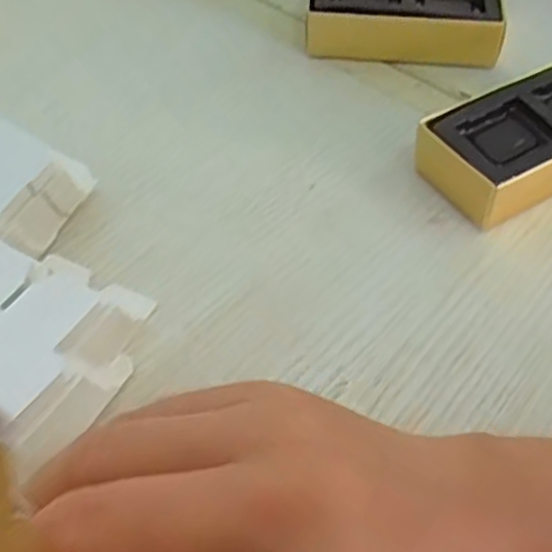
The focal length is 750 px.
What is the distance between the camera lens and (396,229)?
356mm

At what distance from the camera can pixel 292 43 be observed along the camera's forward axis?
1.473ft

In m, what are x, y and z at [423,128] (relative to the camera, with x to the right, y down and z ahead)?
(0.071, -0.071, 0.355)

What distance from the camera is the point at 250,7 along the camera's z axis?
47.7 cm

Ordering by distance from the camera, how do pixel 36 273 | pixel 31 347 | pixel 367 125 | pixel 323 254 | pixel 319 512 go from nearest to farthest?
1. pixel 319 512
2. pixel 31 347
3. pixel 36 273
4. pixel 323 254
5. pixel 367 125

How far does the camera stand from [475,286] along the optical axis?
333 mm

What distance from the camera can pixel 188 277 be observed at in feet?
1.126

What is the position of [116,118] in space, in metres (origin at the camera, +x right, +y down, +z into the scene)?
(-0.088, -0.087, 0.414)

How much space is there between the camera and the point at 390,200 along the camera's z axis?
368mm

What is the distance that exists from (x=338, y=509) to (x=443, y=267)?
0.726 ft

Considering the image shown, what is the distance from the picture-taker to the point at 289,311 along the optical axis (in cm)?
33.2

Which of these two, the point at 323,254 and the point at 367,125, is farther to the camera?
the point at 367,125

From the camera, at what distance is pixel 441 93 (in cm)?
41.7

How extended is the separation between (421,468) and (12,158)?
241 mm

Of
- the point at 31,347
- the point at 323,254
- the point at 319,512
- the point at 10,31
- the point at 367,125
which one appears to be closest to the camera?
the point at 319,512

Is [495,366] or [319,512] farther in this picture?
[495,366]

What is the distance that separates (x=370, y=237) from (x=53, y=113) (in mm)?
193

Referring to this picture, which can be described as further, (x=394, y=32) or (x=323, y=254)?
(x=394, y=32)

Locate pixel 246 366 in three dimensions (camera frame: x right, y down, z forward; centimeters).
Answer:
(-1.2, 3.8, 31.7)

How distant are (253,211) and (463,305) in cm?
11.0

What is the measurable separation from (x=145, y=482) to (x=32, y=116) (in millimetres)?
324

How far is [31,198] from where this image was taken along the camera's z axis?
326 mm
